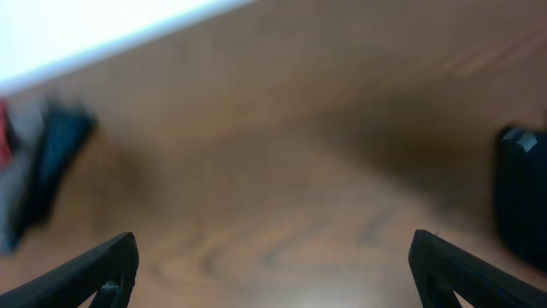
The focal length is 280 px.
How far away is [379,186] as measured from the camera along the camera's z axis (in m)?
0.387

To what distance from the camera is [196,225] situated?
17.93 inches

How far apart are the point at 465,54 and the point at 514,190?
0.221 meters

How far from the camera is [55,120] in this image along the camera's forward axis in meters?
0.596

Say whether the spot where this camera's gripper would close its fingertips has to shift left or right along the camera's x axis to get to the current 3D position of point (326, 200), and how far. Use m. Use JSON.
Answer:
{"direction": "right", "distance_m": 0.081}

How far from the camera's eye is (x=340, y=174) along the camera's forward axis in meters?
0.411

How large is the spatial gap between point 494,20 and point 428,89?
0.155 m

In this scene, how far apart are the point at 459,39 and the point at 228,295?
1.728 ft

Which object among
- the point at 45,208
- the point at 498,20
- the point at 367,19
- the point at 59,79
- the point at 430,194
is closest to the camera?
the point at 430,194

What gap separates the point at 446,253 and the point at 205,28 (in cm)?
69.8

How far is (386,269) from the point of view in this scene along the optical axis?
343mm

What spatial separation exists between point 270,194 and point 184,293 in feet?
0.645

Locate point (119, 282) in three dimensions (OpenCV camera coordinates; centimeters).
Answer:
(-4.7, 4.0, 8.5)

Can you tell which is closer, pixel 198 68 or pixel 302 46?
pixel 302 46

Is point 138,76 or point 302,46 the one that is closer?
point 302,46

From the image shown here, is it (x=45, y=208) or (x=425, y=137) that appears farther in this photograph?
(x=45, y=208)

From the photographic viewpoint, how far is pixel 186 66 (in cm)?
62.7

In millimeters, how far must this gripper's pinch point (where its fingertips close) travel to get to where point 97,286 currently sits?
51

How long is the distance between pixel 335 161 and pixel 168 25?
0.543m

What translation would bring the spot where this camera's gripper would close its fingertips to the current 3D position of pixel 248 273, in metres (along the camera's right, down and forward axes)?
(-0.032, 0.138, 0.303)

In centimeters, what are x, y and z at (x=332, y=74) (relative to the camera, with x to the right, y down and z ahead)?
(10.9, -13.7, 48.7)

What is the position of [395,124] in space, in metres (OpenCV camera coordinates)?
(0.186, -0.042, 0.415)

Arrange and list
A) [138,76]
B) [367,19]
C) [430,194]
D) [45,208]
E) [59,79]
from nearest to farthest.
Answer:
1. [430,194]
2. [367,19]
3. [45,208]
4. [138,76]
5. [59,79]

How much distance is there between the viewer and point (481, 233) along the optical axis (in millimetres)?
326

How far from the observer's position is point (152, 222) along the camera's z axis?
0.486m

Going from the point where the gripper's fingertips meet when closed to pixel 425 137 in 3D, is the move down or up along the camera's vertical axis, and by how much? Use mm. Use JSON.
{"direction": "up", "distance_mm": 57}

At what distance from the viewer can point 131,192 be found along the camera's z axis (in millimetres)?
530
